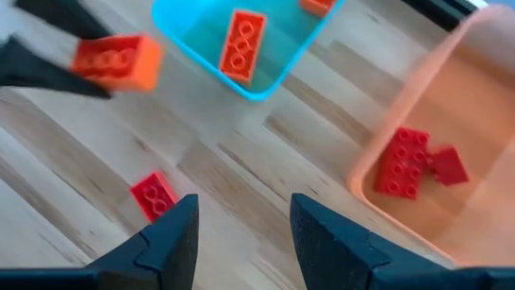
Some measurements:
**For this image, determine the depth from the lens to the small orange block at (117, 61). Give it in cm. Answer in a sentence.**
From the viewpoint of this photo, the small orange block at (117, 61) is 19.9cm away.

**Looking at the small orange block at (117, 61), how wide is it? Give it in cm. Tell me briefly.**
The small orange block at (117, 61) has a width of 3.5cm.

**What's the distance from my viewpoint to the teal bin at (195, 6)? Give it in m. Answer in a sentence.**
The distance from the camera to the teal bin at (195, 6) is 0.315m.

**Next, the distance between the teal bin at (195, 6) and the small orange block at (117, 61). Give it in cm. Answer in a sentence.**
The direct distance between the teal bin at (195, 6) and the small orange block at (117, 61) works out to 15.5cm.

